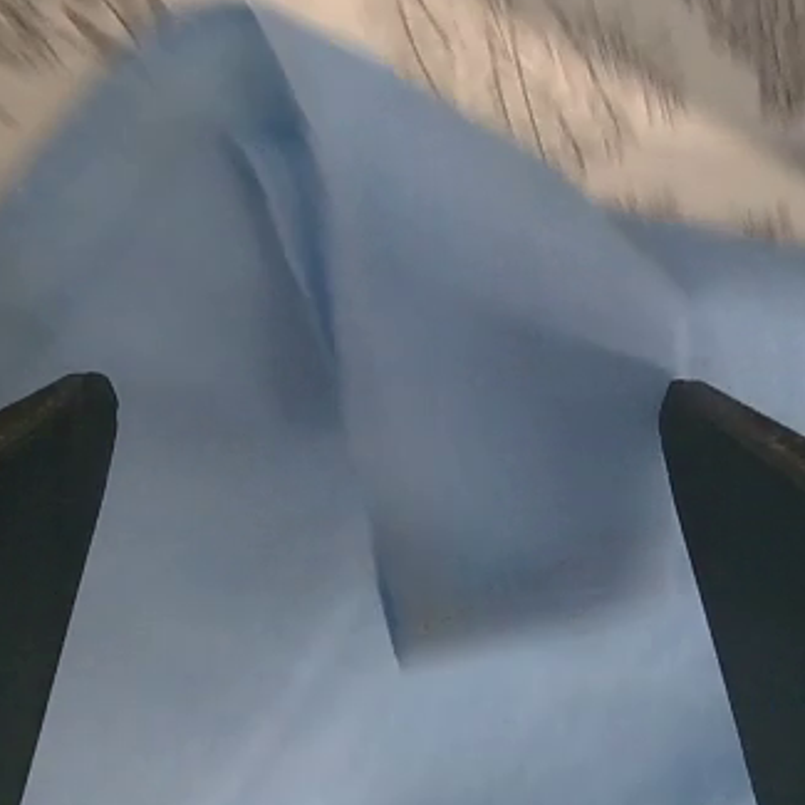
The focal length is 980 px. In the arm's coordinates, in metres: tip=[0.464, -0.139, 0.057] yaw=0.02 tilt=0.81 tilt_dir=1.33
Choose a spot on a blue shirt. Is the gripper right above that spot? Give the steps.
Blue shirt: at (464, 427)
Going straight down, the gripper lands at: (344, 367)
Gap right in the picture ≈ 0.023 m
Gap up in the picture ≈ -0.012 m
Picture right, in the arm's axes = (cos(yaw), sin(yaw)) = (cos(0.02), sin(0.02)) = (1.000, 0.020)
Picture up, in the arm's axes = (-sin(yaw), cos(yaw)) = (-0.020, 1.000)
Move = gap right * picture right + gap up * picture up = 0.023 * (1.000, 0.020) + (-0.012) * (-0.020, 1.000) = (0.023, -0.012) m
Goal = tip + move = (0.464, -0.139) + (0.023, -0.012) = (0.487, -0.151) m
Length of the move = sqrt(0.023^2 + (-0.012)^2) = 0.026 m
Lined up (within 0.02 m)? 0.026 >= 0.02, so no
